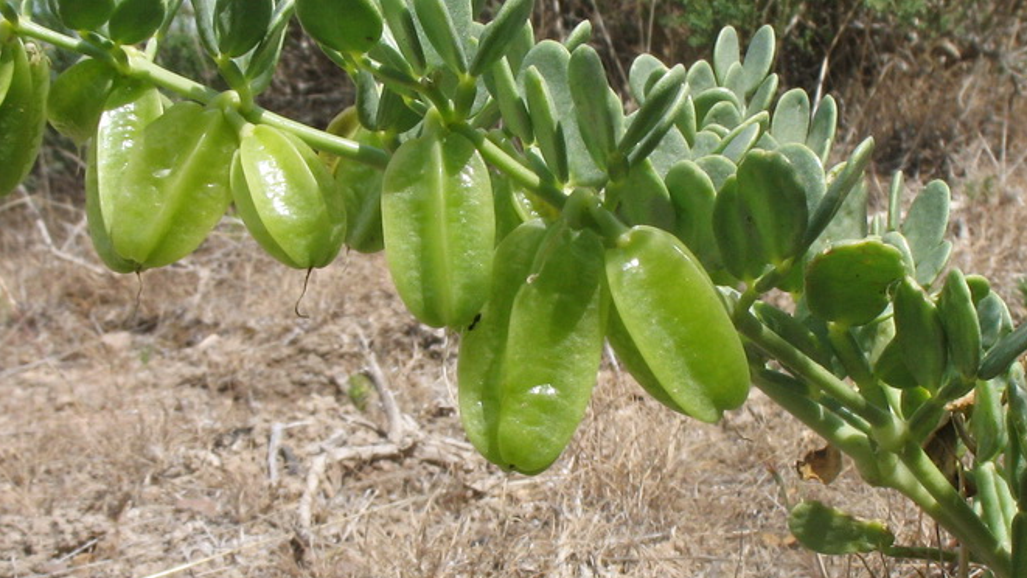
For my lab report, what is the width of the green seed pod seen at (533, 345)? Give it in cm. 1.6 cm.
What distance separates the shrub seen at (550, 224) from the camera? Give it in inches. 7.5 in.
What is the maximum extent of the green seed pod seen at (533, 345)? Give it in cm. 2.9 cm.
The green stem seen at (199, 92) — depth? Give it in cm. 20.9 cm.
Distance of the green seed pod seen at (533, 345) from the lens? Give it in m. 0.183 m.
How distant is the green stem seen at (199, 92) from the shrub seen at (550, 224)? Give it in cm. 5.3 cm.
